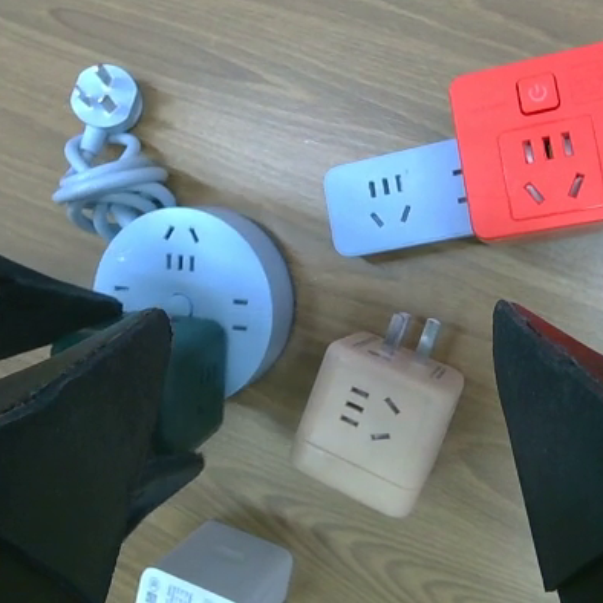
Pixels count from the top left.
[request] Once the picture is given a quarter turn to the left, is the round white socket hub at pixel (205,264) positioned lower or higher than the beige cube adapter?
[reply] lower
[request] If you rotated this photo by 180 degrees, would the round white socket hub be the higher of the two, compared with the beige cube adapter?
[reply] no
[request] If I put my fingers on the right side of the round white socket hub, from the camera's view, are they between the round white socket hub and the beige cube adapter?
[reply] yes
